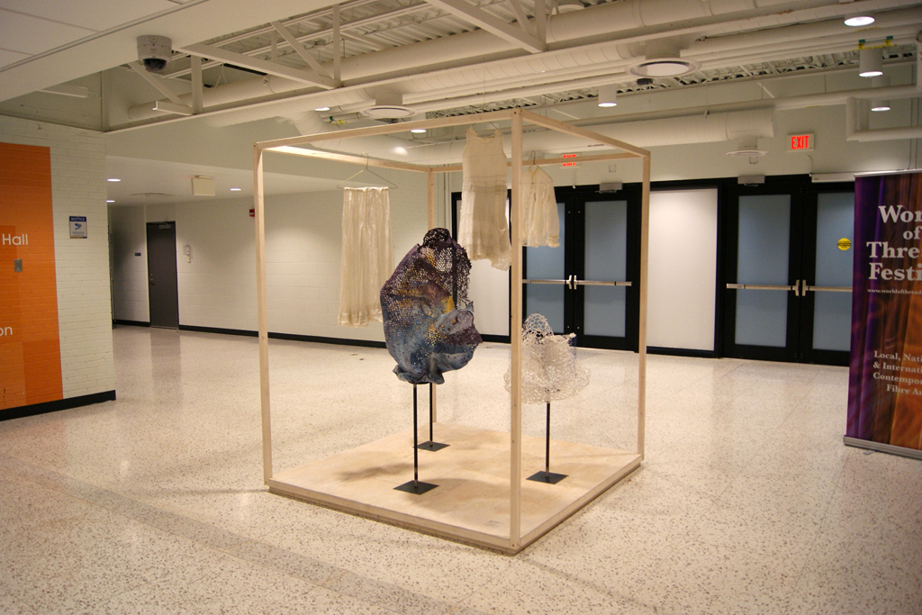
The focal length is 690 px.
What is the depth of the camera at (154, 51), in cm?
330.3
